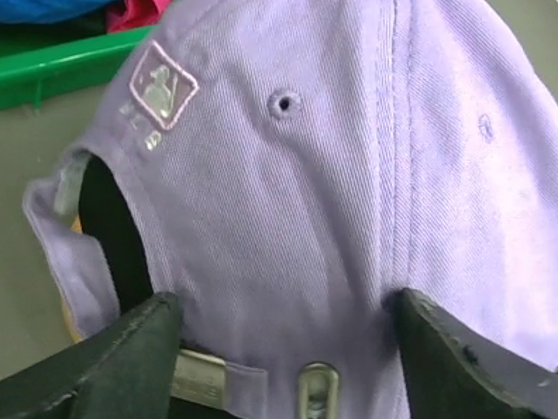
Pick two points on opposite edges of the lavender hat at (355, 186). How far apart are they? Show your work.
Physical size ≈ 15.2 cm
Edges: (71, 310), (553, 101)
Size in the image = √((553 - 71)² + (310 - 101)²) = 525 px
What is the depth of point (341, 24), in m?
0.138
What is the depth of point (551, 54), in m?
0.650
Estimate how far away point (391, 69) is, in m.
0.137
